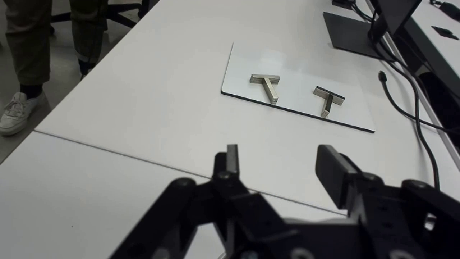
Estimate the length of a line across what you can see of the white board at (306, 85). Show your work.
Actual span ≈ 28.8 cm
Opposite edges: (227, 65), (366, 101)
Span in the image = √((366 - 227)² + (101 - 65)²) = 144 px
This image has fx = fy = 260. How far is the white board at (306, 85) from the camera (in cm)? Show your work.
Distance = focal length · actual span / span in the image = 260 · 28.8 / 144 = 52.0 cm
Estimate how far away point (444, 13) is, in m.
1.15
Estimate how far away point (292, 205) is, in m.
0.34
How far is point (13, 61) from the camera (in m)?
1.02
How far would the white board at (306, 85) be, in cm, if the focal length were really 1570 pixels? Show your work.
Distance = focal length · actual span / span in the image = 1570 · 28.8 / 144 = 314.0 cm
